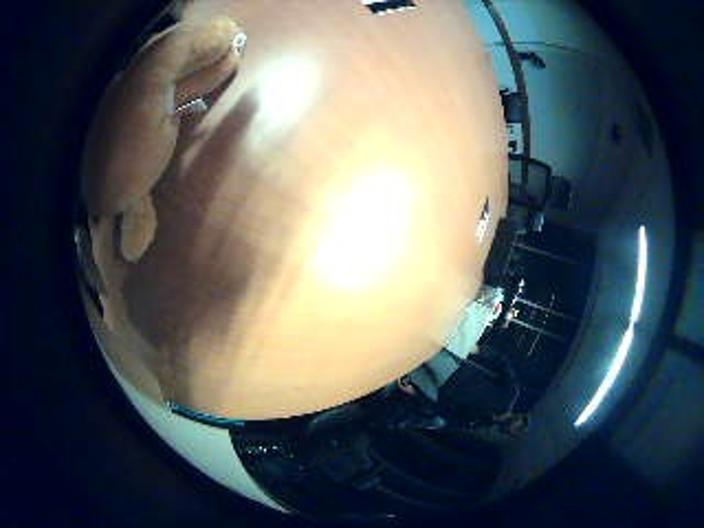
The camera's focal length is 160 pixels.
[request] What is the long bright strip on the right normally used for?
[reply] Lighting the room
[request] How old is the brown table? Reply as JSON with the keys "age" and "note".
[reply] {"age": null, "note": "The table's age can't be told from the photo."}
[request] How far from the camera would you say the wooden table at (353, 221) is? No need to be exact.
[reply] 7 inches
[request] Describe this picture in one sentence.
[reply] A fisheye view shows a shiny light-brown tabletop with a bare hand and arm at its left side, and a dim room with dark furniture and a bright strip of light to the right.
